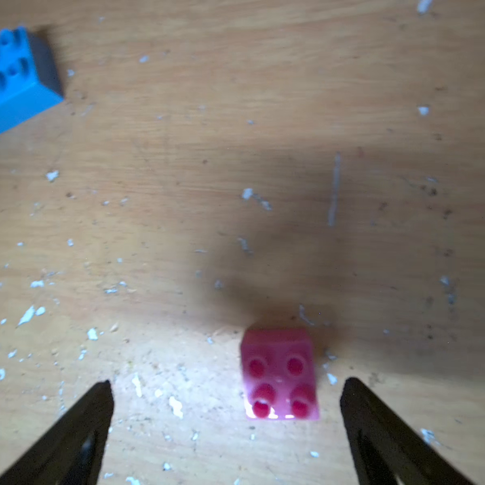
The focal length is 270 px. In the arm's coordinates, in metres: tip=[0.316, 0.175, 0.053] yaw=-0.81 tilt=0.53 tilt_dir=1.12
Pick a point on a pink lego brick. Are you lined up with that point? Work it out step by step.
Pink lego brick: at (278, 366)
Going straight down, the gripper lands at: (237, 348)
Offset right in the image: about 0.020 m
Offset up in the image: about 0.001 m
Image right, in the arm's axes = (cos(yaw), sin(yaw)) = (cos(-0.81), sin(-0.81)) = (0.689, -0.724)
Image up, in the arm's axes = (-sin(yaw), cos(yaw)) = (0.724, 0.689)
Move = offset right * image right + offset up * image up = 0.020 * (0.689, -0.724) + 0.001 * (0.724, 0.689) = (0.015, -0.014) m
New position = tip + move = (0.316, 0.175) + (0.015, -0.014) = (0.331, 0.161) m
Length of the move = sqrt(0.015^2 + (-0.014)^2) = 0.021 m
Lined up (within 0.02 m)? 0.021 >= 0.02, so no
